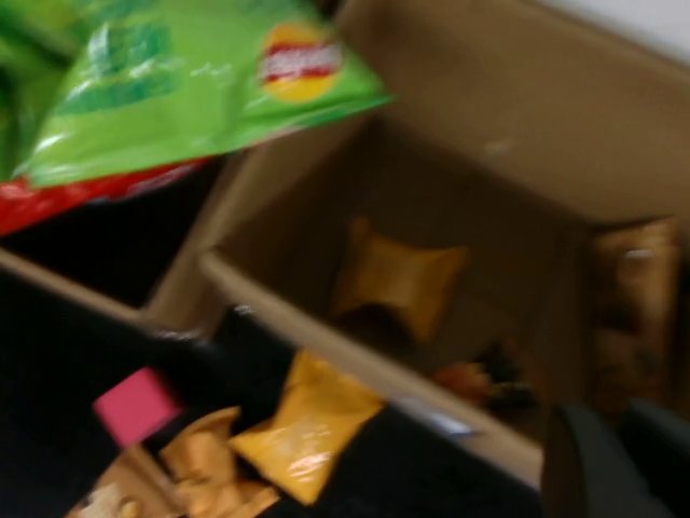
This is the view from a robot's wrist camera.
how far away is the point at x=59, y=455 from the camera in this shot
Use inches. 18.1 inches
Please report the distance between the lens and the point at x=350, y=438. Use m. 0.465 meters
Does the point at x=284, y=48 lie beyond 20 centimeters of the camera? yes
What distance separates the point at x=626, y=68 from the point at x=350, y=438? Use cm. 29.2 centimeters
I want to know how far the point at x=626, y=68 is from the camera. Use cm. 34.0 centimeters
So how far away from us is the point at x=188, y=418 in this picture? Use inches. 18.3 inches
